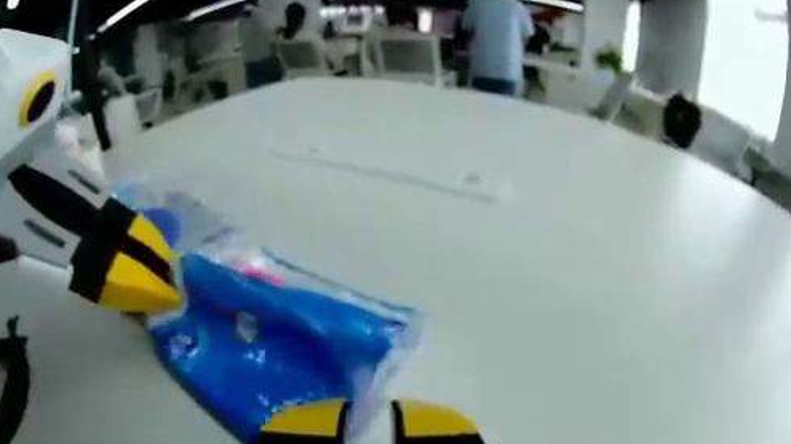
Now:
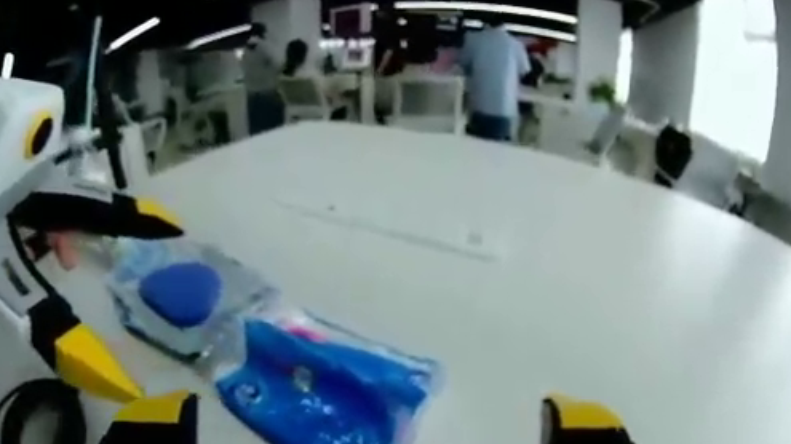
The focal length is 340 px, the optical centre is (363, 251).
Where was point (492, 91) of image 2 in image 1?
[496, 55]
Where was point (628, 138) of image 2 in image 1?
[635, 107]
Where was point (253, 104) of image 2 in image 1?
[251, 71]
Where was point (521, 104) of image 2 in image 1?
[526, 69]
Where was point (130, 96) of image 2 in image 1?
[127, 71]
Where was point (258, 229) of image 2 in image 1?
[231, 174]
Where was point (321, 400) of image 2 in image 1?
[267, 352]
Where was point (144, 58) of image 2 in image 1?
[141, 33]
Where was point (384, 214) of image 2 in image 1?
[369, 156]
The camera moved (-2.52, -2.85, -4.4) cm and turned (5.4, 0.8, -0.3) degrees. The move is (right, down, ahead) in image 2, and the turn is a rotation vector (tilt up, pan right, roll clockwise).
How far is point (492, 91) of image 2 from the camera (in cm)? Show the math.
Match in image 1: (496, 55)
Lens distortion: too large to triangulate
Depth by eye ≈ 217.4 cm
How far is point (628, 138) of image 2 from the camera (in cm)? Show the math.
Match in image 1: (635, 107)
Lens distortion: too large to triangulate
Depth by eye ≈ 243.6 cm
